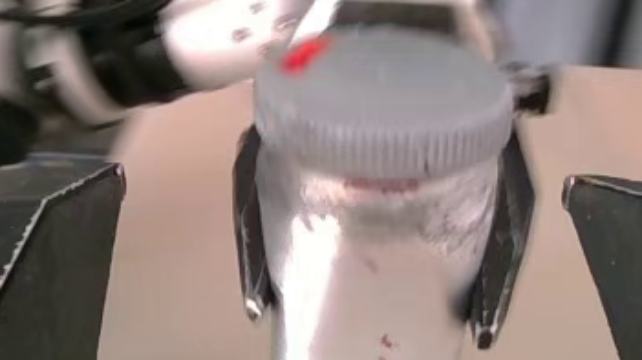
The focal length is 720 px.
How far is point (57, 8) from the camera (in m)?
0.302
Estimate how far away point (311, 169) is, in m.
0.113
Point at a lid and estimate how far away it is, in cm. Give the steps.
Position in the image: (366, 101)
Opposite edges: (255, 103), (513, 103)
Size in pixels = 513 - 255 = 258 px
Real size ≈ 4.2 cm
Depth = focal length * real size / size in pixels = 720 * 4.2 / 258 = 11.7 cm
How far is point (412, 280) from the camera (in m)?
0.121
